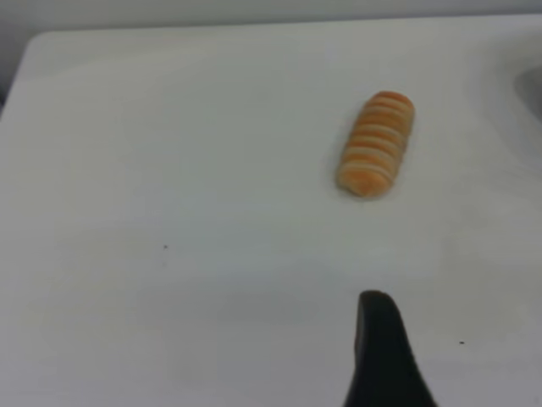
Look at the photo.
What's the depth of the long bread in this frame? In cm, please.
Answer: 56.1 cm.
I'd like to know the width of the long bread. In cm, please.
Answer: 6.4 cm.
